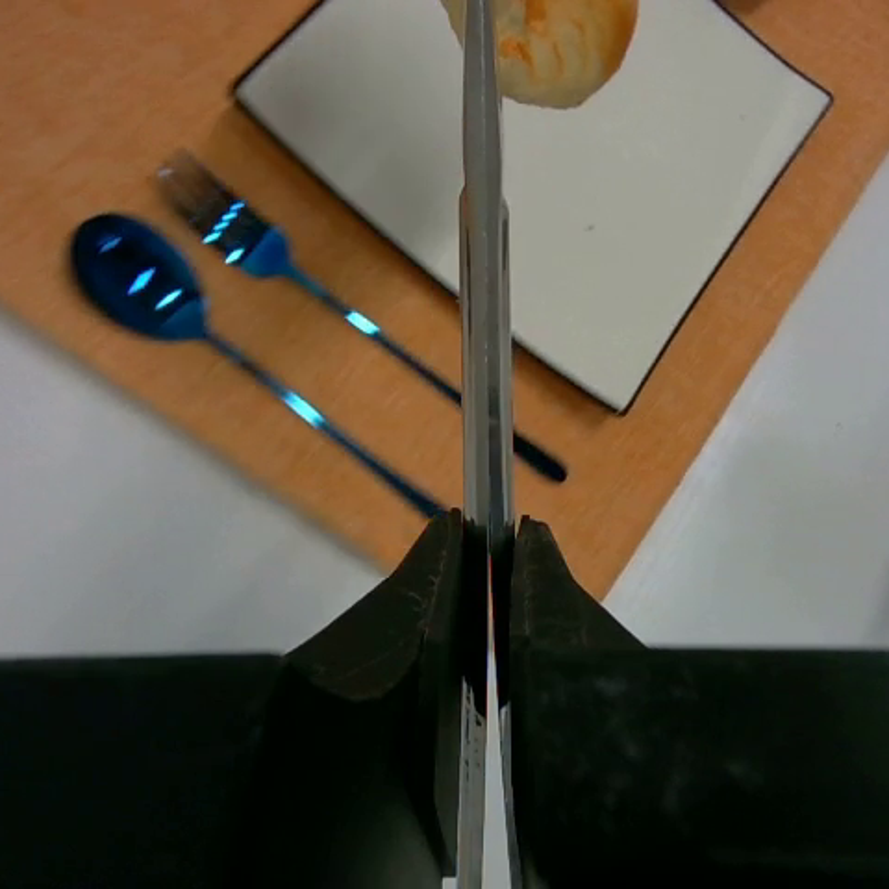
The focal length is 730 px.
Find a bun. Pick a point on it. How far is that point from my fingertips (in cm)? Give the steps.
Where the fingertips would meet: pixel (496, 535), depth ≈ 14.9 cm
Bun: pixel (562, 47), depth ≈ 16.0 cm
Forward = object depth - fingertip depth = 16.0 - 14.9 = 1.1 cm
Right of the fingertips ≈ 1.4 cm
Down from the fingertips ≈ -10.7 cm
Straight-line distance = √(forward² + right² + down²) = √(1.1² + 1.4² + (-10.7)²) = 10.8 cm
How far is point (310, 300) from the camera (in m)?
0.31
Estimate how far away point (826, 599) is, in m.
0.40
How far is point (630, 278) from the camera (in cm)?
35.2
